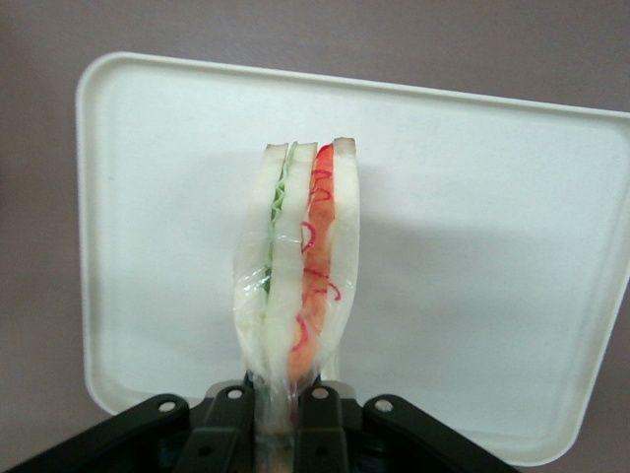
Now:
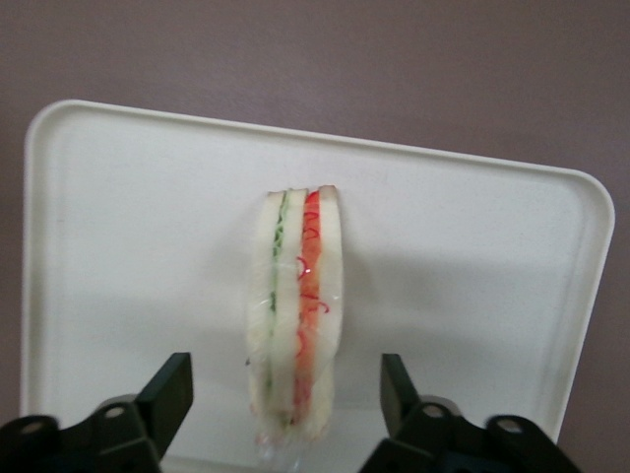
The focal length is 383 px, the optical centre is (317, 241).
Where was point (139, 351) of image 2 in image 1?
[193, 303]
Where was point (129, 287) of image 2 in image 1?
[182, 242]
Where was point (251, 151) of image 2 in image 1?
[301, 102]
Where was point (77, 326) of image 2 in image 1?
[132, 281]
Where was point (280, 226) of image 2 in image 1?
moved
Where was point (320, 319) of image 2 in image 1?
moved
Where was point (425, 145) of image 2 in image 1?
[476, 91]
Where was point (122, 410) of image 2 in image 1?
on the gripper
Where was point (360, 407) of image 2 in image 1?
[408, 351]
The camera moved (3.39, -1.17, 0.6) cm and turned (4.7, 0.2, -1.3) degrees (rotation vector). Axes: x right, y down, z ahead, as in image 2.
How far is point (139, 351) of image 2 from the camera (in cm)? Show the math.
Same point in image 1: (193, 303)
Lens distortion: small
Without the rotation = (193, 303) rotated by (-4.7, -0.2, 1.3) degrees = (188, 333)
Shift in x = 188 - 139 = 49 px
Pixels from centre = 188 - 317 = -129 px
Depth = (focal length × move right - pixels from centre × move ahead) / shift = (383 × 3.39 - (-129) × 0.6) / 49 = (1298.37 - (-77.4)) / 49 = 1375.77 / 49 = 28.1 cm
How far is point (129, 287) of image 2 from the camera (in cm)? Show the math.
Same point in image 1: (182, 242)
Lens distortion: small
Without the rotation = (182, 242) rotated by (-4.7, -0.2, 1.3) degrees = (180, 270)
Shift in x = 180 - 129 = 51 px
Pixels from centre = 180 - 317 = -137 px
Depth = (focal length × move right - pixels from centre × move ahead) / shift = (383 × 3.39 - (-137) × 0.6) / 51 = (1298.37 - (-82.2)) / 51 = 1380.57 / 51 = 27.1 cm
